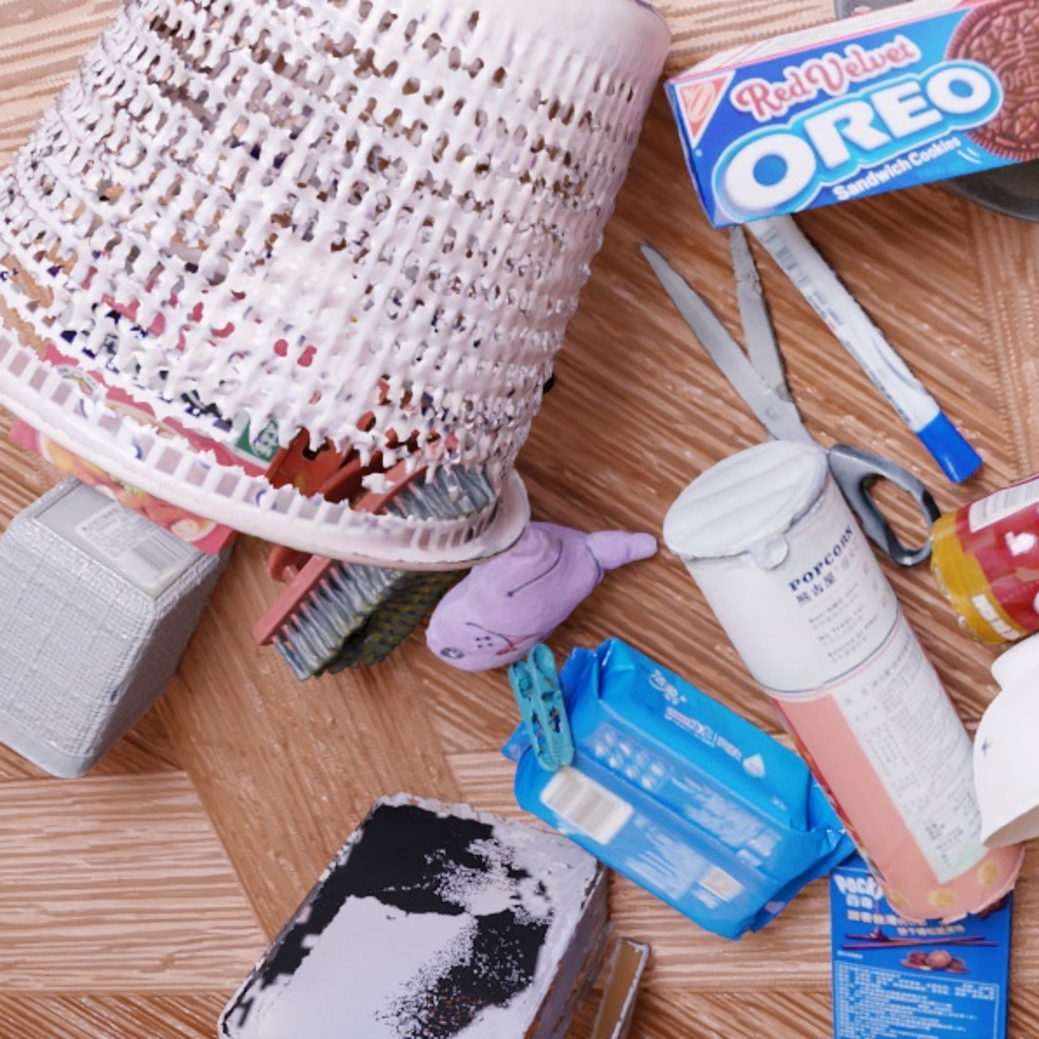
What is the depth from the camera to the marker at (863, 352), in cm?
62.9
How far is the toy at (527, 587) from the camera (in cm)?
70.7
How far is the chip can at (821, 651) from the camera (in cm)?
66.2
